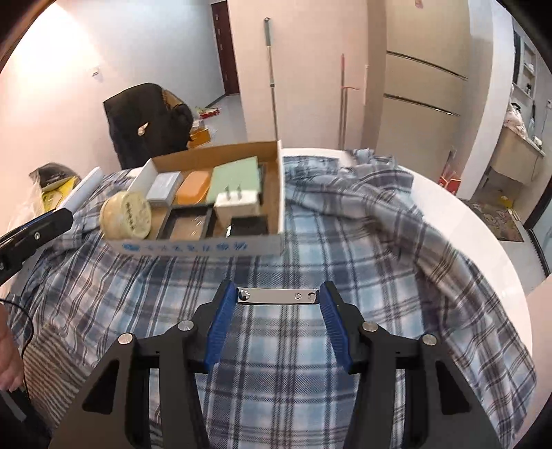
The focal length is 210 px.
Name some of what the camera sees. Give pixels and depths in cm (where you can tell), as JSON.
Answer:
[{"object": "orange case", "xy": [193, 186], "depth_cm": 28.9}, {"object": "small metal bar", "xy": [277, 296], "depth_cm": 13.0}, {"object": "remote control", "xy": [84, 191]}, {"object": "round cream tin", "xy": [125, 216], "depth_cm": 21.0}, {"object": "cardboard box", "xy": [207, 247], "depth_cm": 21.4}]

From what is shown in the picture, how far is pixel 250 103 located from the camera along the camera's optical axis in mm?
1422

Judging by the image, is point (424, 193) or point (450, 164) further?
point (450, 164)

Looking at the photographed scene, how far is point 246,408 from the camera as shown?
0.424 feet

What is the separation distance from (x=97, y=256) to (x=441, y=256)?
452 millimetres

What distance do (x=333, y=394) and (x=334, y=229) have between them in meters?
0.18

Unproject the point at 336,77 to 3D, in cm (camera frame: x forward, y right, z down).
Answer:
(115.0, 42.9, -106.1)

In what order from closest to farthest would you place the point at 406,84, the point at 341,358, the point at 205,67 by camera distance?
1. the point at 341,358
2. the point at 406,84
3. the point at 205,67

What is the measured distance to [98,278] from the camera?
8.57 inches

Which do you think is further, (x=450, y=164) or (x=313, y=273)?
(x=450, y=164)

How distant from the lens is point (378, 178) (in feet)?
0.88

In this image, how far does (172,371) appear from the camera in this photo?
50mm

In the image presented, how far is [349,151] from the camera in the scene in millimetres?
366

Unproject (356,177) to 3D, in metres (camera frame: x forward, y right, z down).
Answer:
(0.292, 0.120, -0.080)

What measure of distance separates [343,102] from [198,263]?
132.4 cm

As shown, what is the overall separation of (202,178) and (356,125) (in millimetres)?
1496

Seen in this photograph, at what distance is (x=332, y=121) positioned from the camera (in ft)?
4.64

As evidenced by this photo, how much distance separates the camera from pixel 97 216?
28.8 cm
